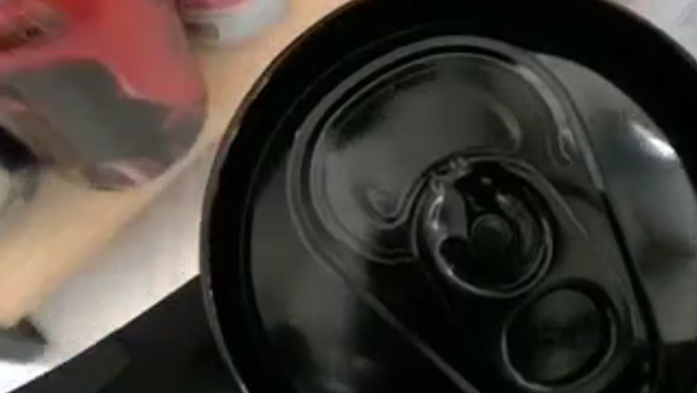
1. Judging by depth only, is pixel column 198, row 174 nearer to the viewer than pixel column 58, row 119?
no
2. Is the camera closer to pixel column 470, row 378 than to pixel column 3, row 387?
yes
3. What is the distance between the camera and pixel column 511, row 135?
78 millimeters
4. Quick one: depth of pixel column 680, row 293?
75 millimeters
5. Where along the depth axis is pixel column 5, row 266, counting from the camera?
249 millimeters
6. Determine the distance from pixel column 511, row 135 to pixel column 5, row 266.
221 millimeters
